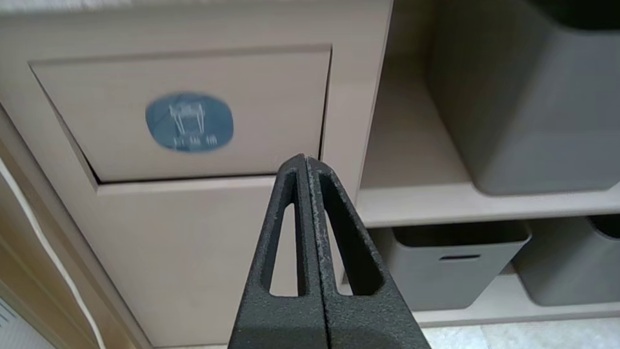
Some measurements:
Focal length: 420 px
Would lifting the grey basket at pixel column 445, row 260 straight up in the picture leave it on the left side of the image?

No

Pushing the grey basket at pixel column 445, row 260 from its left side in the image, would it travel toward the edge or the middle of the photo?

The edge

